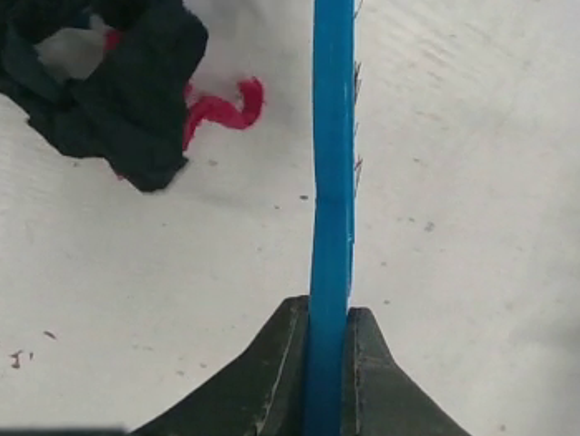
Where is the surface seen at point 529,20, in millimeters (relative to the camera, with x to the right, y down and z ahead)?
(115, -95, 307)

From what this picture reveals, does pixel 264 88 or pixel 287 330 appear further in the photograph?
pixel 264 88

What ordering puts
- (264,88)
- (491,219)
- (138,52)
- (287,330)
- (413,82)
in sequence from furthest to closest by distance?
(491,219)
(413,82)
(264,88)
(138,52)
(287,330)

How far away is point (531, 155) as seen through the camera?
0.343 metres

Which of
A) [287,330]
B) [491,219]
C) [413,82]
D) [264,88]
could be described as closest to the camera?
[287,330]

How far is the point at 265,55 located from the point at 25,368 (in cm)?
16.3

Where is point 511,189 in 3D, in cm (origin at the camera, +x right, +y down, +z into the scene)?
(12.1, -1.5, 34.7)

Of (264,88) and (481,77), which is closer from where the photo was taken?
(264,88)

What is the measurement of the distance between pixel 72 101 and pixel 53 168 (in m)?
0.036

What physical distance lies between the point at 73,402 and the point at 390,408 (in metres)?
0.241

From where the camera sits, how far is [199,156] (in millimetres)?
271

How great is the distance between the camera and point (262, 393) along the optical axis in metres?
0.093

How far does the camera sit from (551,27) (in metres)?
0.314

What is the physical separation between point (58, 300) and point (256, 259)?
0.278ft

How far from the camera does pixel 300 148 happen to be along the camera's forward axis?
28.7cm

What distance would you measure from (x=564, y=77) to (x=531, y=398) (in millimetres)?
227

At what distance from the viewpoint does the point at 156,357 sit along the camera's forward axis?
0.989 feet

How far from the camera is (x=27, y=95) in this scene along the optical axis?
0.223 meters

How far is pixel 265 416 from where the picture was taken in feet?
0.277

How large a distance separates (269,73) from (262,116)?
18mm

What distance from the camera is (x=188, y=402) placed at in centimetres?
9.2

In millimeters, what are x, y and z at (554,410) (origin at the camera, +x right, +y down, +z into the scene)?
(193, 140, 454)

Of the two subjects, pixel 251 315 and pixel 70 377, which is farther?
pixel 251 315
